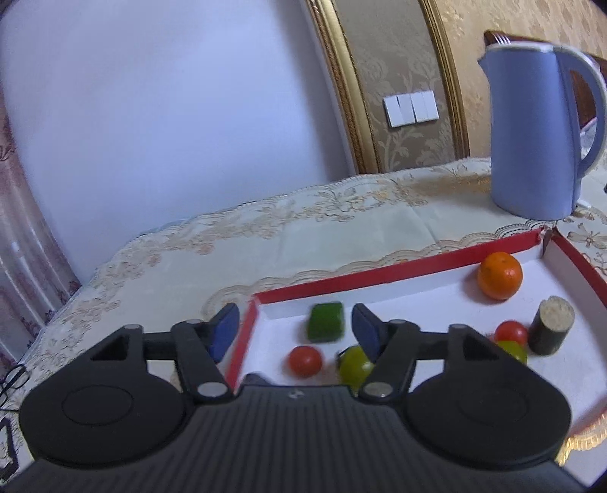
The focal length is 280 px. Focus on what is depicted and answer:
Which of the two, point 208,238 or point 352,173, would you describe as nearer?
point 208,238

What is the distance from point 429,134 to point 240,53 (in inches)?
24.64

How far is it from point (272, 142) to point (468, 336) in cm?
84.2

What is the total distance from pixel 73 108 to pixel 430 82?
1.207 metres

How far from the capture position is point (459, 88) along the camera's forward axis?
68.7cm

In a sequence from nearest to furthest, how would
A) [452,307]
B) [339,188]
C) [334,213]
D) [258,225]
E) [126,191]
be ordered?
[452,307] → [334,213] → [258,225] → [339,188] → [126,191]

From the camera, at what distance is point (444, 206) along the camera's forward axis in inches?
14.84

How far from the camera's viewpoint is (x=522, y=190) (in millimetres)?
282

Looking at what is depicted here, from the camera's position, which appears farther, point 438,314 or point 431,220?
point 431,220

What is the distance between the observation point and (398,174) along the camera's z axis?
0.543 meters

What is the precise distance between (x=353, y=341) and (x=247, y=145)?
2.455 ft

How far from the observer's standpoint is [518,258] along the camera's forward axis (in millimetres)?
221

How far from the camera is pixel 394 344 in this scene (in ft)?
0.268

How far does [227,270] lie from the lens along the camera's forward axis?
0.397m

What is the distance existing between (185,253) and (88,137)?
706 millimetres

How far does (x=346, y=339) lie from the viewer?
0.229m

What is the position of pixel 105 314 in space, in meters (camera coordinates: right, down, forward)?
(-0.317, 0.123, 0.382)

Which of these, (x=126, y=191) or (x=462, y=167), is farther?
(x=126, y=191)

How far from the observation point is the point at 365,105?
721 mm

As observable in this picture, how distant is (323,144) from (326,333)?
742 millimetres

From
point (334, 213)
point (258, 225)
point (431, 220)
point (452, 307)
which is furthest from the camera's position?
point (258, 225)

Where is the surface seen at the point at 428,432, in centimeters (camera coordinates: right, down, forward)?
(2.8, 4.0, 4.4)

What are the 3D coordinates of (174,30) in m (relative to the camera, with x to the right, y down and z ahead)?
(-0.382, -0.661, 0.644)
